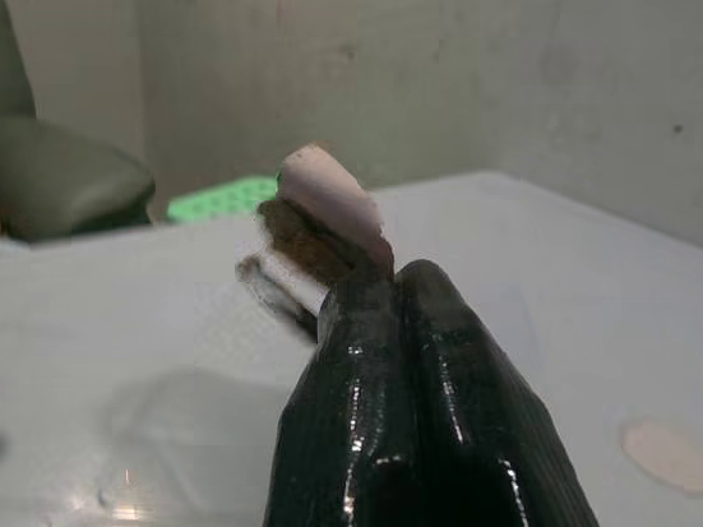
In the actual world, the point at [303, 237] is how far from the point at [473, 9]?
A: 698.5 cm
B: 345.8 cm
C: 84.7 cm
D: 171.2 cm
C
How much farther from the viewer is the point at [378, 133] than the point at [10, 393]?
A: 130.9 cm
B: 244.2 cm
C: 455.5 cm
D: 70.2 cm
D
Compared with the point at [303, 237], is the point at [392, 56] farther from the camera?
A: Yes
B: No
A
